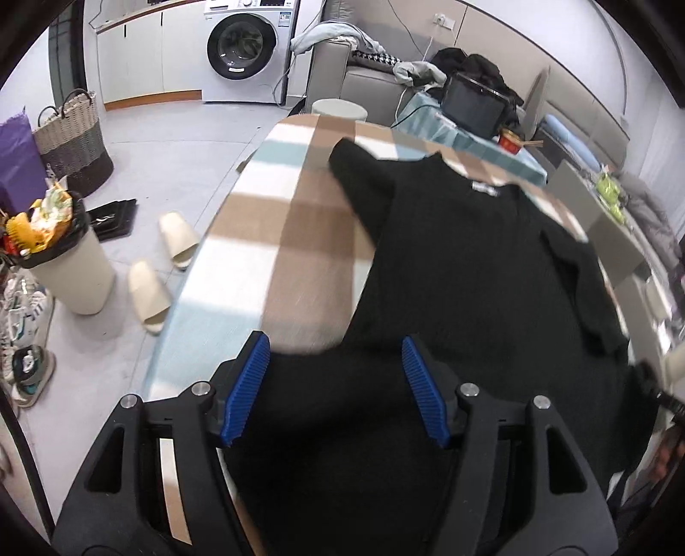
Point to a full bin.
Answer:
(64, 265)

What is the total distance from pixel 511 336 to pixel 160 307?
0.69 metres

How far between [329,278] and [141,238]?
2.668 feet

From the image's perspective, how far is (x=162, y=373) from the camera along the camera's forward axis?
0.443ft

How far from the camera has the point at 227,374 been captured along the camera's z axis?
85 mm

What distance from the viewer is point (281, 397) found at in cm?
12.5

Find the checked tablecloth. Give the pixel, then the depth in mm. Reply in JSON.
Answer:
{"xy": [274, 240], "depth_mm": 217}

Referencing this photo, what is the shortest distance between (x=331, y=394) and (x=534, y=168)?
3.967ft

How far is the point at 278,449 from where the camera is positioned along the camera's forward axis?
0.12 m

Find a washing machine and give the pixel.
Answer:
(244, 47)

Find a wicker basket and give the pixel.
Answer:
(73, 141)

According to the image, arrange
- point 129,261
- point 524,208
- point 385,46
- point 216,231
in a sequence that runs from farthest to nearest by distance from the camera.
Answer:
point 385,46
point 129,261
point 524,208
point 216,231

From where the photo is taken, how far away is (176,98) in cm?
138.0

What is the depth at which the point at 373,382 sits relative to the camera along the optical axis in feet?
0.46

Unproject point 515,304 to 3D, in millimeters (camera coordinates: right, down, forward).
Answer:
(171, 32, 206)

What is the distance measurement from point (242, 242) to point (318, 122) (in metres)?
0.28

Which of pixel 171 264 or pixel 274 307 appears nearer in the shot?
pixel 274 307

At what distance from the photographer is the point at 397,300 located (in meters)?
0.18

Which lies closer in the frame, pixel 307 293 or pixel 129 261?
pixel 307 293

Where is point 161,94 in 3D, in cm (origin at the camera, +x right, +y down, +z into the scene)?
(-128.2, -131.0, 132.8)

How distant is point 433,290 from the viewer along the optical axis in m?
0.20
